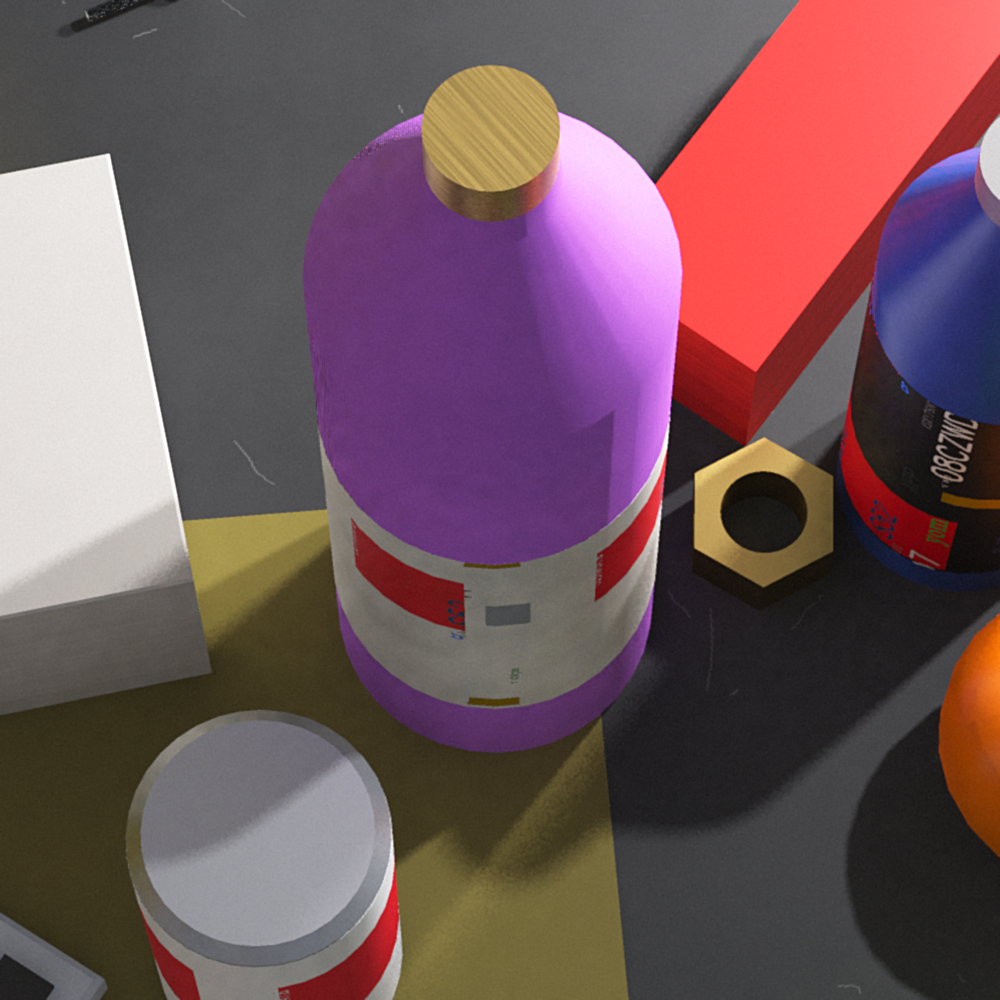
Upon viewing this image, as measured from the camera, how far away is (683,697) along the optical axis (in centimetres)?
124.1

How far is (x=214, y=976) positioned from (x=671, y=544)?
218mm

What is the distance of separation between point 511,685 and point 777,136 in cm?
17.8

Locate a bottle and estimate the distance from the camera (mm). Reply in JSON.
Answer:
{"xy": [493, 411], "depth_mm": 1009}

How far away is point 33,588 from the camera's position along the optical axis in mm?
1169

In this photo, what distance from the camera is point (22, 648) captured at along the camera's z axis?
119.1 cm

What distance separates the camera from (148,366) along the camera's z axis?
1191 mm

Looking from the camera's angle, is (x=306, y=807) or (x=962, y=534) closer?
(x=306, y=807)

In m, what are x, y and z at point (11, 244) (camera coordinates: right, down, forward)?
(-0.132, -0.069, 1.203)

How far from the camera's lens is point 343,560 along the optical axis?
1.158m

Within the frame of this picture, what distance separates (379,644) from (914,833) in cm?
16.1

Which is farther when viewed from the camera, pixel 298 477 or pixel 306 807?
pixel 298 477

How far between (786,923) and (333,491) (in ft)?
0.646

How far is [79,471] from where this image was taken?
1180mm

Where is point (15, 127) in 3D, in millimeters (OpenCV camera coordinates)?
(-142, -109, 1303)

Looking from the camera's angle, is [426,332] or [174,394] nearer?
[426,332]

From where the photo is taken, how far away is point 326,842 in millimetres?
1099

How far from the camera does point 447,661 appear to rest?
1.165m
